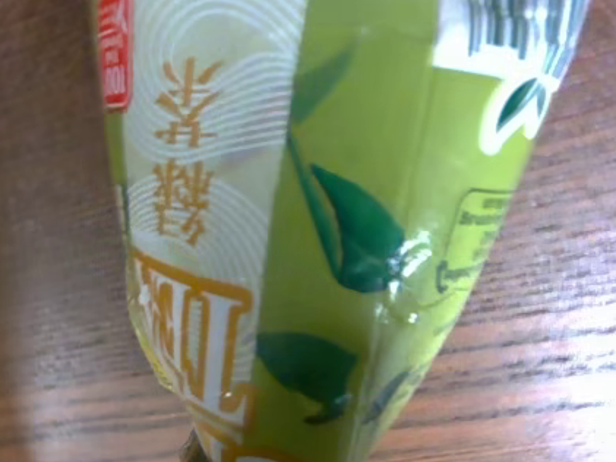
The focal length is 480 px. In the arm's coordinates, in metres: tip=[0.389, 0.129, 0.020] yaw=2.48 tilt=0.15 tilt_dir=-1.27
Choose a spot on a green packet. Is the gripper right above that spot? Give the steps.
Green packet: at (324, 120)
Where the gripper would land: (277, 353)
Error right in the image ≈ 0.009 m
Error up in the image ≈ 0.062 m
Image right, in the arm's axes = (cos(yaw), sin(yaw)) = (cos(2.48), sin(2.48)) = (-0.789, 0.614)
Image up, in the arm's axes = (-sin(yaw), cos(yaw)) = (-0.614, -0.789)
Move = error right * image right + error up * image up = 0.009 * (-0.789, 0.614) + 0.062 * (-0.614, -0.789) = (-0.045, -0.043) m
Target = tip + move = (0.389, 0.129) + (-0.045, -0.043) = (0.344, 0.086) m
Distance to move = sqrt((-0.045)^2 + (-0.043)^2) = 0.062 m
Lined up (within 0.02 m)? 0.062 >= 0.02, so no
